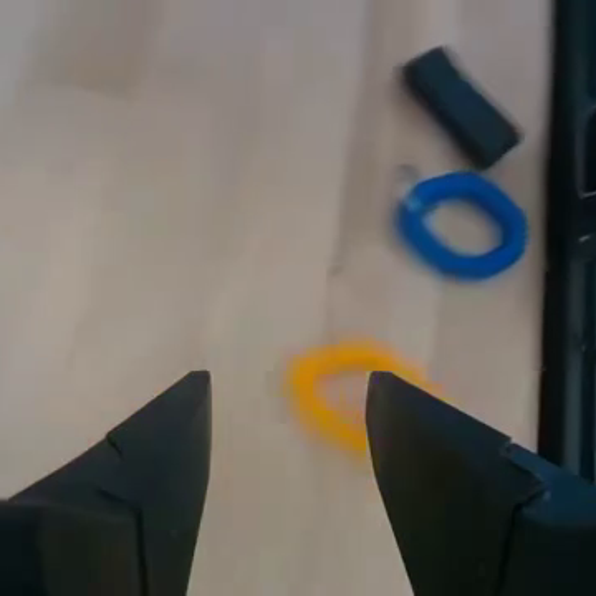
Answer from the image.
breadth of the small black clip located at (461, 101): 21 millimetres.
